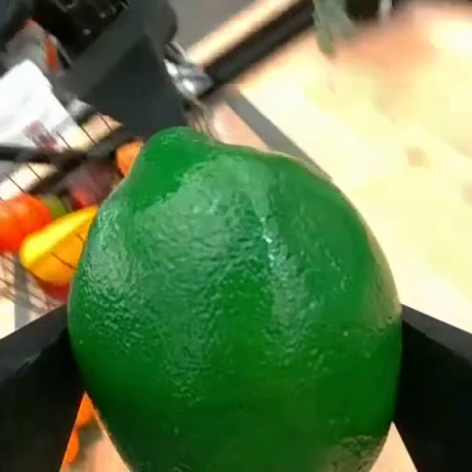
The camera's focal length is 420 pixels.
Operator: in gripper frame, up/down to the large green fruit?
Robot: Up by 2.2 centimetres.
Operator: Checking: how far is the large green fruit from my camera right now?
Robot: Approx. 6.7 centimetres.
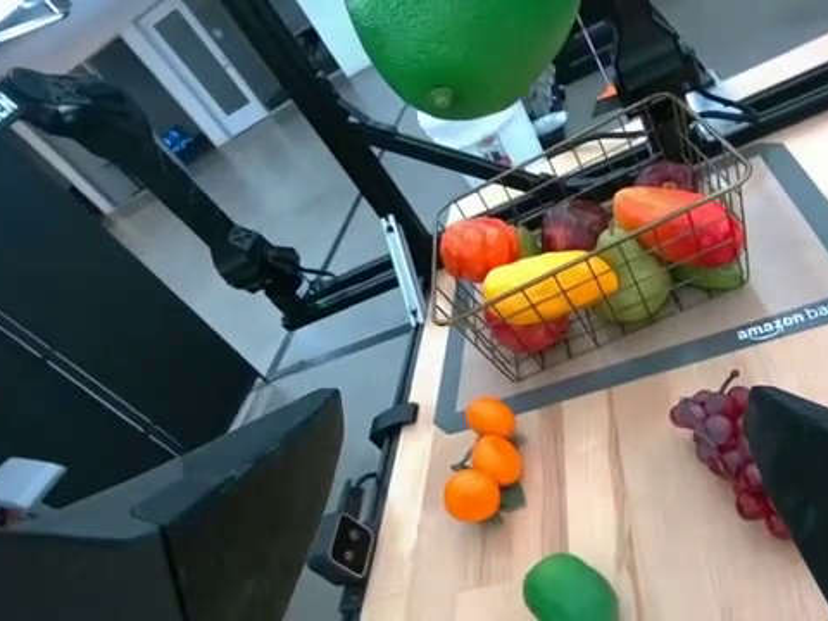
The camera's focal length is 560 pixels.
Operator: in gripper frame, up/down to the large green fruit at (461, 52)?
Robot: Up by 6.8 centimetres.
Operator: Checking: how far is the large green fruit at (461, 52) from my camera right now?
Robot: Approx. 14.2 centimetres.
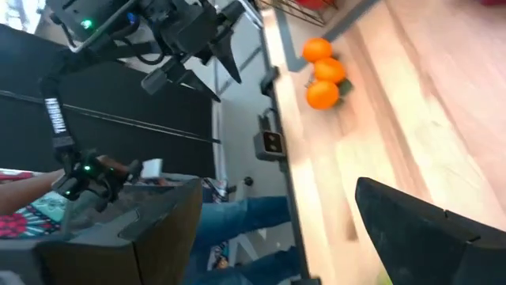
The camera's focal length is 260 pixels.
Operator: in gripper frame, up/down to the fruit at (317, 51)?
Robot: Up by 5.2 centimetres.
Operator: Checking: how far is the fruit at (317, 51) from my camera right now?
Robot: Approx. 36.8 centimetres.
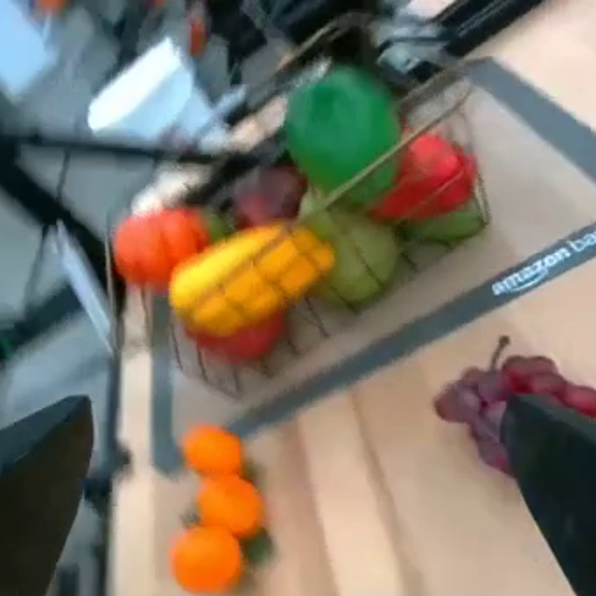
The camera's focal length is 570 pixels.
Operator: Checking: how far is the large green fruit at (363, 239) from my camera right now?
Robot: Approx. 39.4 centimetres.
